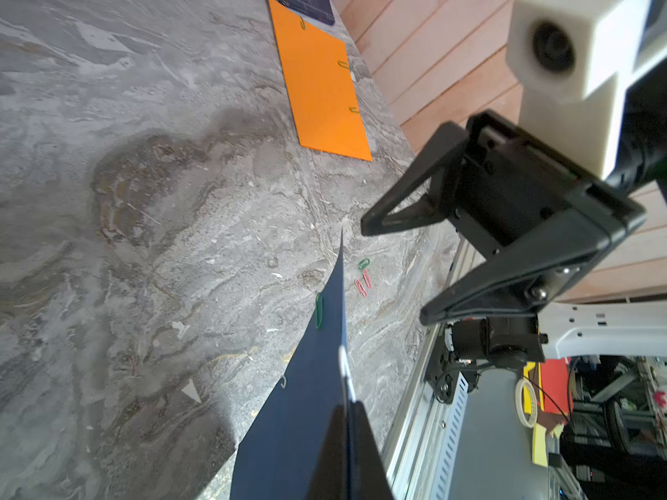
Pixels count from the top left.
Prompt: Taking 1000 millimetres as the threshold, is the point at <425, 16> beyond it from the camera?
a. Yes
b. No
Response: b.

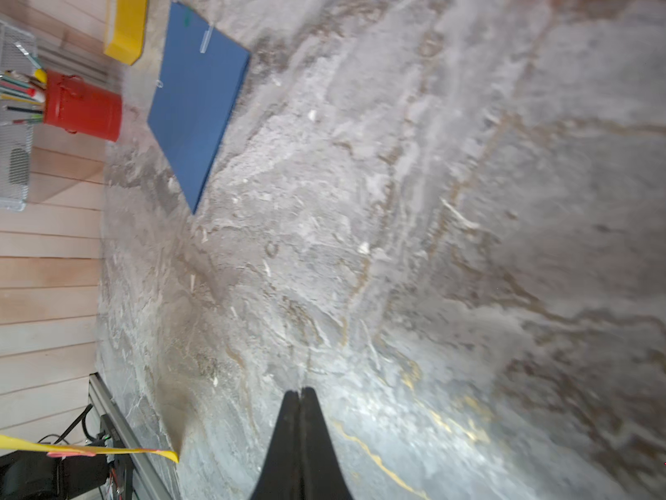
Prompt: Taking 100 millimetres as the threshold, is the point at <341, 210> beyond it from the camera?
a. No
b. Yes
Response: b.

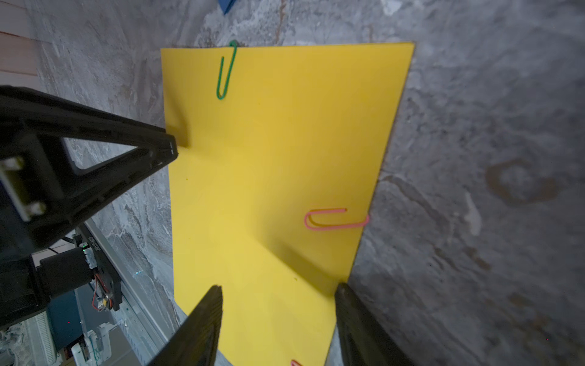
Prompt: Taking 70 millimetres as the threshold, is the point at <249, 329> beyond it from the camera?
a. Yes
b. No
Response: a.

